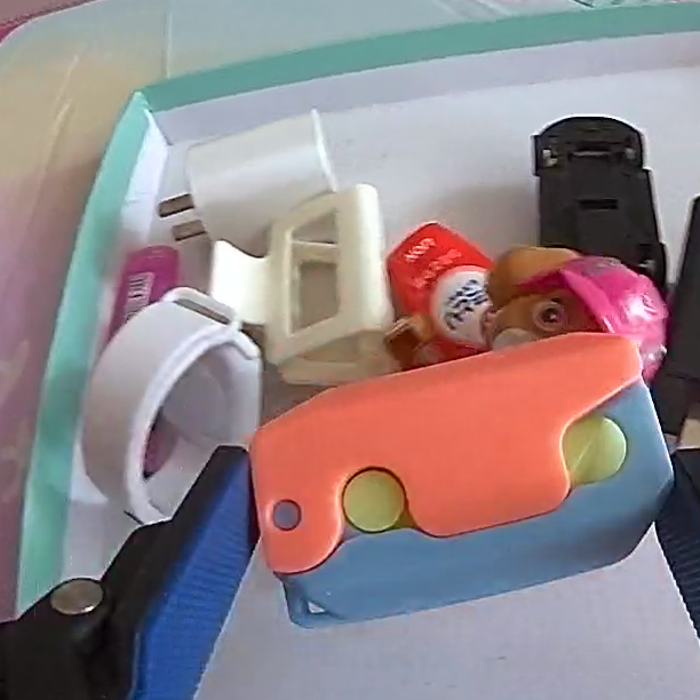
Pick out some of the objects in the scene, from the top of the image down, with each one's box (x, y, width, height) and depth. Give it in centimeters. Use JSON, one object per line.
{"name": "white power adapter", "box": [158, 110, 179, 143], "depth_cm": 19.5}
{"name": "black plastic part", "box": [533, 117, 135, 178], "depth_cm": 19.5}
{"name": "white wristband", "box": [81, 288, 181, 236], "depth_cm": 15.1}

